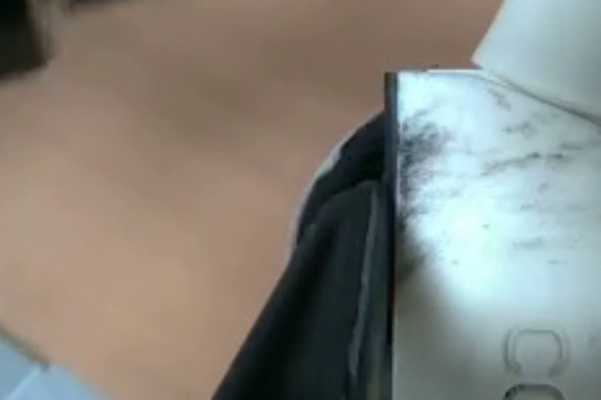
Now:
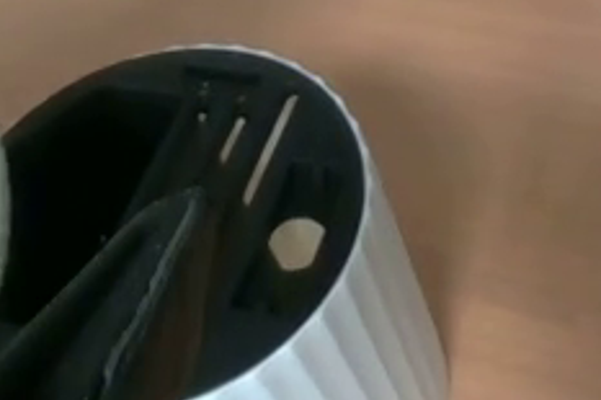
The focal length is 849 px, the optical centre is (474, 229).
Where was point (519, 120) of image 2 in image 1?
out of view
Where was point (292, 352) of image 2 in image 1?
out of view
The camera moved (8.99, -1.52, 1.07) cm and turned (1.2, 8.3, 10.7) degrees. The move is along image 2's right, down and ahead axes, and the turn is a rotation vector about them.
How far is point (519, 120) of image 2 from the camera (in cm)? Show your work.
Same point in image 1: out of view, so can't triangulate
Depth by eye: about 54.3 cm
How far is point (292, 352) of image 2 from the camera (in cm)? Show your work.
Same point in image 1: out of view, so can't triangulate
Depth by eye: about 25.7 cm
